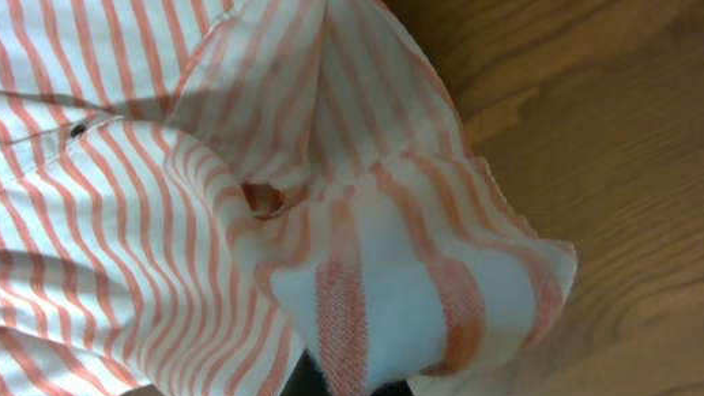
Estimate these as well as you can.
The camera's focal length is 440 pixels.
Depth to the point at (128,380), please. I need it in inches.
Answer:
About 12.9 in from the camera.
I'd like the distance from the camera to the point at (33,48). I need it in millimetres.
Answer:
That's 330 mm.
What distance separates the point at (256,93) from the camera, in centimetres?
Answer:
32.2 cm or so.
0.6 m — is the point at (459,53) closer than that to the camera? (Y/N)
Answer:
Y
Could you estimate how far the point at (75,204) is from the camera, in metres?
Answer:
Depth: 0.333 m.
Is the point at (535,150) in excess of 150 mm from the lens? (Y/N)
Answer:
Y
